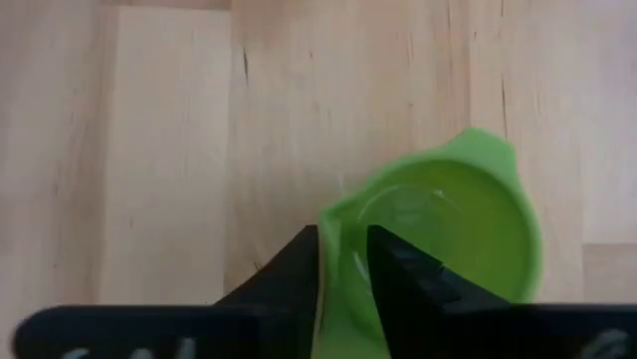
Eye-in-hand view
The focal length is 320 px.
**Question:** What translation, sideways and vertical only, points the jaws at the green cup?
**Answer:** Go 1.4 inches right and 0.4 inches up.

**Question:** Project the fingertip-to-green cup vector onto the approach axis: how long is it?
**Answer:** Still 0.5 inches.

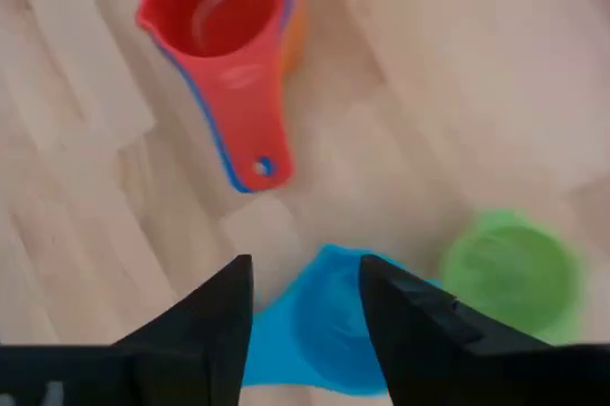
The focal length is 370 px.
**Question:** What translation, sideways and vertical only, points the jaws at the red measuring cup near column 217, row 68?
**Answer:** Go 1.5 inches left and 2.2 inches up.

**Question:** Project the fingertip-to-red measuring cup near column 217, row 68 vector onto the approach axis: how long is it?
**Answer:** Still 3.3 inches.

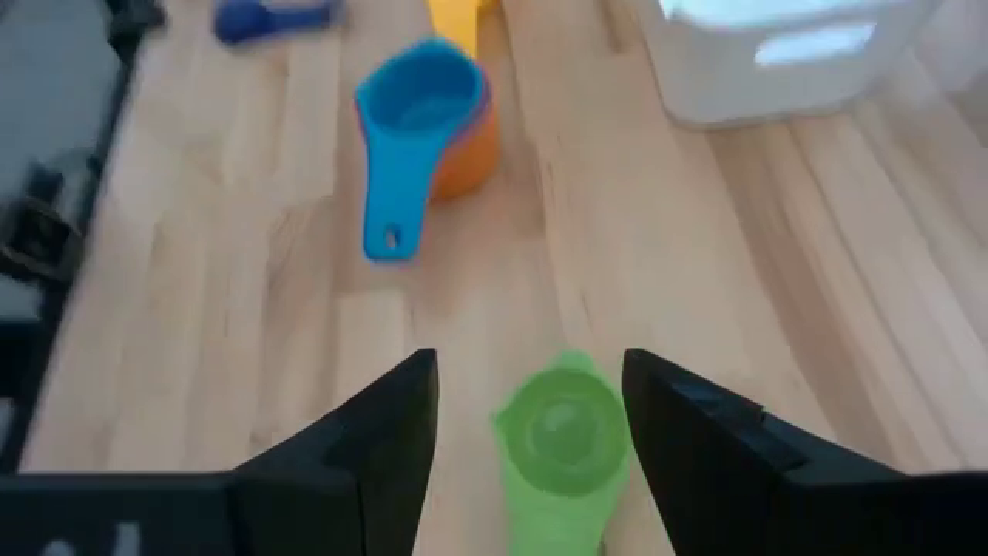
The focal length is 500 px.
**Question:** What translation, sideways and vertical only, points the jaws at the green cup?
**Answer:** Go 0.9 inches right and 3.6 inches down.

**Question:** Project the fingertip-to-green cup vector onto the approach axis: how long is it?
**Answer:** Still 4.1 inches.

